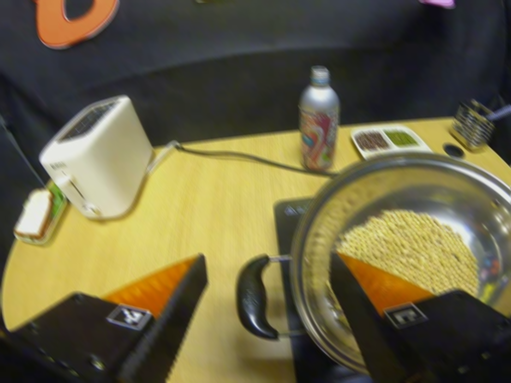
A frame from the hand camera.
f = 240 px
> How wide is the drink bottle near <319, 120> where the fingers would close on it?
Roughly 2.2 inches
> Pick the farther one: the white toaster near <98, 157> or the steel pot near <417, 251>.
The white toaster
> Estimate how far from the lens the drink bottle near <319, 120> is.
Roughly 12.9 inches
